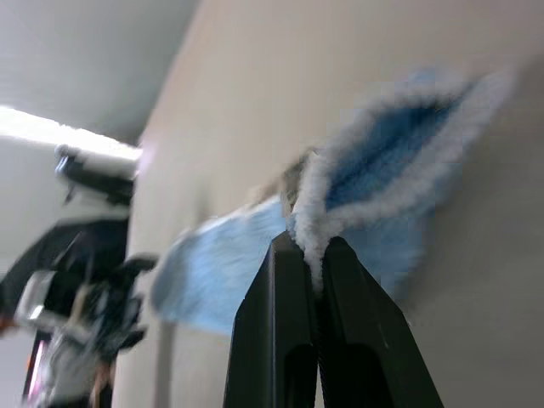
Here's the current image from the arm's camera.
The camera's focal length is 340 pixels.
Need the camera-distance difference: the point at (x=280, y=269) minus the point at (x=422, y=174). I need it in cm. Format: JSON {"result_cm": -2.2}
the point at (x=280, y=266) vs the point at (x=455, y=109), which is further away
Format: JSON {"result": "point at (x=455, y=109)"}
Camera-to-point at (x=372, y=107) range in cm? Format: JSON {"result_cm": 8.8}
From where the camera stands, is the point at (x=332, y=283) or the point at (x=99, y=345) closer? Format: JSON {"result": "point at (x=332, y=283)"}
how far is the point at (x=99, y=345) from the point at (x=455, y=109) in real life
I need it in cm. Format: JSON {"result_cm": 36.1}
